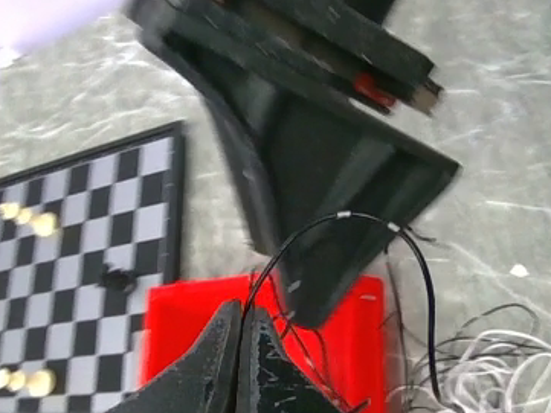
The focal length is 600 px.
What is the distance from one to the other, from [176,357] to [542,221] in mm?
296

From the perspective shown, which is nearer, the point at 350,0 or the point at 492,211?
the point at 350,0

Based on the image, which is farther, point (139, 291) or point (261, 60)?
point (139, 291)

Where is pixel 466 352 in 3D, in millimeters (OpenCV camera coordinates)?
(134, 103, 414)

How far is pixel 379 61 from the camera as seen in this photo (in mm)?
182

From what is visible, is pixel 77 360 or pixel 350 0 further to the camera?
pixel 77 360

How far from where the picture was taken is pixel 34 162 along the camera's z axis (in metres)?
0.741

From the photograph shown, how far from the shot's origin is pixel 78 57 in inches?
30.23

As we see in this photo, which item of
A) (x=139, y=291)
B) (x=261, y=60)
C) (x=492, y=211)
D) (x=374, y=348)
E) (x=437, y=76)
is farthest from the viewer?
(x=139, y=291)

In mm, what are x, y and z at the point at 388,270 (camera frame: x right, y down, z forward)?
(88, 50, 464)

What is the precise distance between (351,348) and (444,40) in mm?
273

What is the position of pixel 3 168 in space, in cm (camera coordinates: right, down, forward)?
(-35.0, -4.8, 76.9)

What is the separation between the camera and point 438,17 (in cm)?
52.0

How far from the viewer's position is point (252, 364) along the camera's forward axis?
100 millimetres

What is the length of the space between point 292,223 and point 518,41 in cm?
36.4

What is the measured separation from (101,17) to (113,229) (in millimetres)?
318

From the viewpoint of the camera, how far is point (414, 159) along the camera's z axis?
0.185 metres

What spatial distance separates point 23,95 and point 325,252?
713mm

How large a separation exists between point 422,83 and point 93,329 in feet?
1.529

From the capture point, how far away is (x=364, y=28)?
0.583 ft

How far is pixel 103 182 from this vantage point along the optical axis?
63.3 cm

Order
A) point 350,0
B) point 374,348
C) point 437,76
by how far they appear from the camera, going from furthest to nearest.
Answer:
point 437,76
point 374,348
point 350,0

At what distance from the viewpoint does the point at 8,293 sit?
2.131 feet
